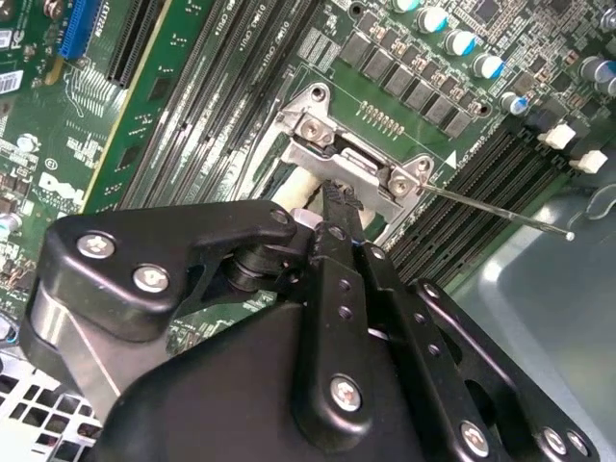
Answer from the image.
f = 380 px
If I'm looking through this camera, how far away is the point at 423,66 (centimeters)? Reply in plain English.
The camera is separated from the point at 423,66 by 14.7 centimeters.
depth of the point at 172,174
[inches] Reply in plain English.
From where the picture was taken, the point at 172,174 is about 6.6 inches away.
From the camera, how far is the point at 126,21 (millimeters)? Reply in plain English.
The estimated depth of the point at 126,21 from the camera is 131 millimeters.
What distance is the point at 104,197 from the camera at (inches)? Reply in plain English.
The range from the camera to the point at 104,197 is 5.9 inches.
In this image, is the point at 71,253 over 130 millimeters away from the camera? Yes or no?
no
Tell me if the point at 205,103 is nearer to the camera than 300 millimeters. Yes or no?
yes
